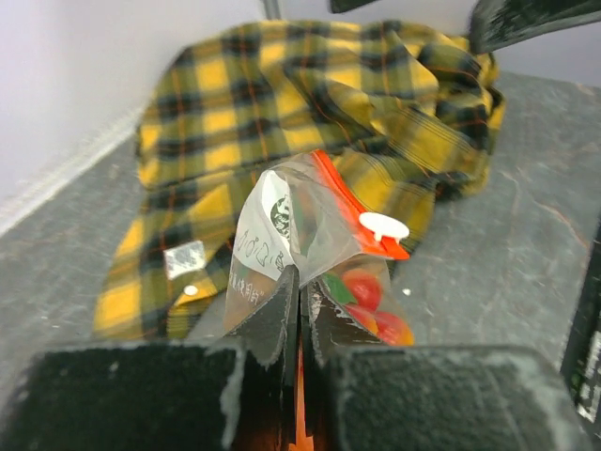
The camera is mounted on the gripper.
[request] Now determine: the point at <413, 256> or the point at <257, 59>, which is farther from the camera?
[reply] the point at <257, 59>
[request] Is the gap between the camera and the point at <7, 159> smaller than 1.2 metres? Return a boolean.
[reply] true
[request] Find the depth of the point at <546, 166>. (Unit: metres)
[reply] 0.477 metres
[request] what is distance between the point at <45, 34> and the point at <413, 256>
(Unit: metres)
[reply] 0.599 metres
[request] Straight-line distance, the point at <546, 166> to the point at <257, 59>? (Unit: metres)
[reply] 0.498 metres
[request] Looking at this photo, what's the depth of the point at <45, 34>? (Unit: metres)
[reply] 0.524 metres
